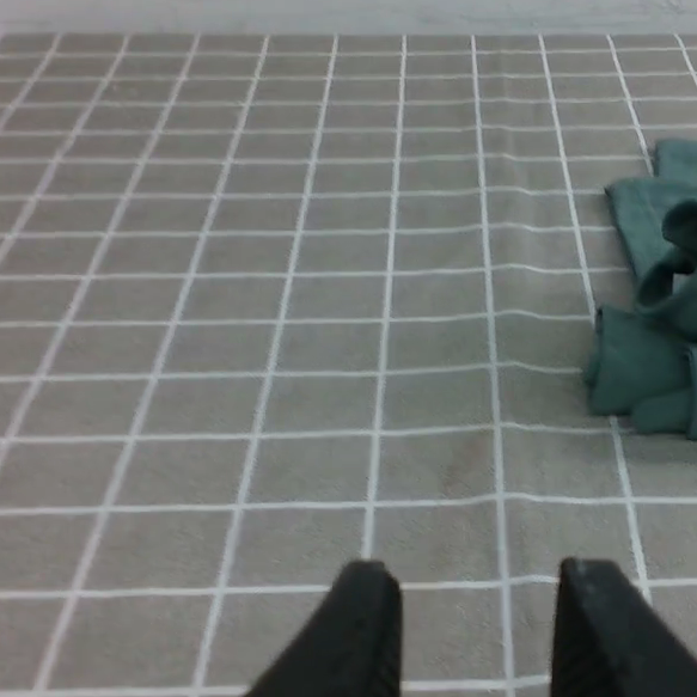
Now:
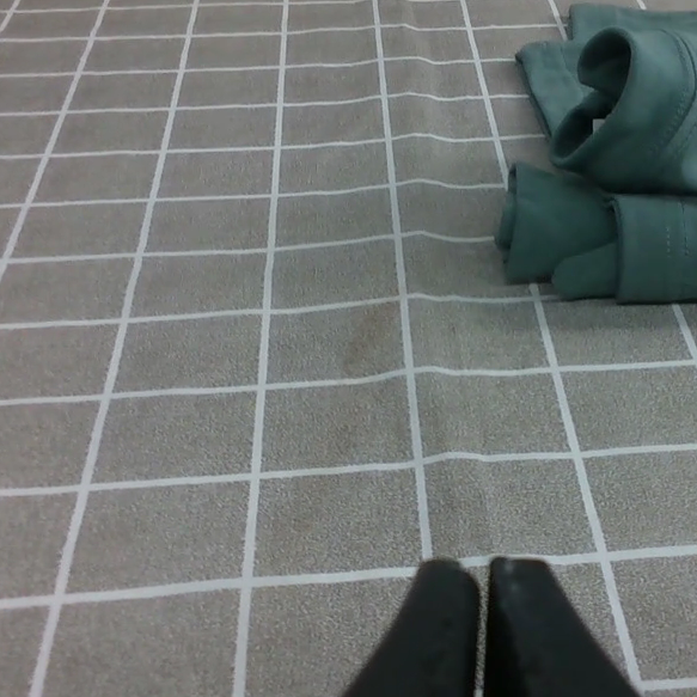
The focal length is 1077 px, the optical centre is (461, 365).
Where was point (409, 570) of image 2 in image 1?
[494, 684]
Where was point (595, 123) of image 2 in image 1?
[676, 279]
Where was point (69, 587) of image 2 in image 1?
[206, 680]
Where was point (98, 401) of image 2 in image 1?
[232, 510]
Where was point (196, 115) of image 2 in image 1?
[319, 240]
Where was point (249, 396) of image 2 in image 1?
[359, 512]
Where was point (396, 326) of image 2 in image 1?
[489, 453]
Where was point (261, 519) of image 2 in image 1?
hidden
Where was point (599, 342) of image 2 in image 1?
[668, 476]
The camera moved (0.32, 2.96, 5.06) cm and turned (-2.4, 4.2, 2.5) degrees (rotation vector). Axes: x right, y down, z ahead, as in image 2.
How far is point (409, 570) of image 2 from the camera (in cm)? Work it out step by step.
Match in image 1: (494, 684)
Lens distortion: small
Without the rotation = (494, 684) rotated by (2.4, -4.2, -2.5) degrees = (428, 635)
Disparity in y = 635 - 570 = 65 px
Pixels from centre = 635 - 365 = 270 px
Depth = (focal length · move down - pixels from centre · move ahead) / disparity = (1077 · 2.96 - 270 · 5.06) / 65 = (3187.92 - 1366.2) / 65 = 1821.72 / 65 = 28.0 cm
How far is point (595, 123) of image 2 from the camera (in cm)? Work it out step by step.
Match in image 1: (676, 279)
Lens distortion: small
Without the rotation = (676, 279) rotated by (2.4, -4.2, -2.5) degrees = (591, 227)
Disparity in y = 227 - 123 = 104 px
Pixels from centre = 227 - 365 = -138 px
Depth = (focal length · move down - pixels from centre · move ahead) / disparity = (1077 · 2.96 - (-138) · 5.06) / 104 = (3187.92 - (-698.28)) / 104 = 3886.2 / 104 = 37.4 cm
